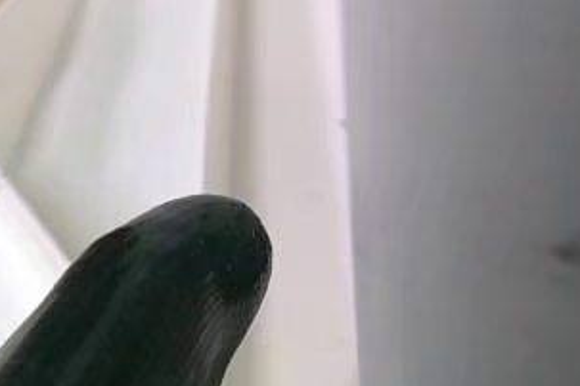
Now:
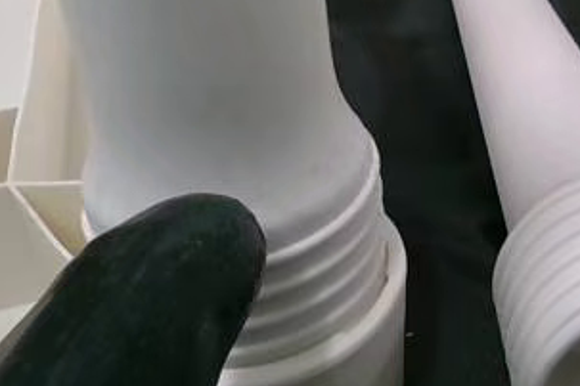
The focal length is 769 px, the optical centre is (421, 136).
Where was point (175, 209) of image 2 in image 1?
on the gripper
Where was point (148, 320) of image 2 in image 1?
on the gripper
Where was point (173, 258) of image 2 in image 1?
on the gripper
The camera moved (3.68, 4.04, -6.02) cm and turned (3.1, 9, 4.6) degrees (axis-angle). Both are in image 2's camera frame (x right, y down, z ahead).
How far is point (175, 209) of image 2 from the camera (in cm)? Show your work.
Same point in image 1: it moves with the camera, so can't triangulate
Depth ≈ 8.9 cm
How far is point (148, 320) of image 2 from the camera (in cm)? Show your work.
Same point in image 1: it moves with the camera, so can't triangulate
Depth ≈ 6.8 cm
